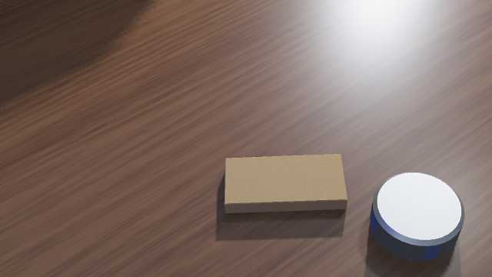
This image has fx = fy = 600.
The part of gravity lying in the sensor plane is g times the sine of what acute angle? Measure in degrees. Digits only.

42

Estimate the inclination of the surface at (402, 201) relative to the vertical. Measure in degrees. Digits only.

90

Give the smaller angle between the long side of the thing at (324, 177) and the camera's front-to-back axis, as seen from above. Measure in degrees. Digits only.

87

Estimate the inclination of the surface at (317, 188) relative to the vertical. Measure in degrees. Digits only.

90

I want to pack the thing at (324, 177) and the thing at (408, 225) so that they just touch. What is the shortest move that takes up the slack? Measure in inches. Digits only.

1.0

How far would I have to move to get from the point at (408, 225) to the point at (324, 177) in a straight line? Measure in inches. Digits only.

4.1

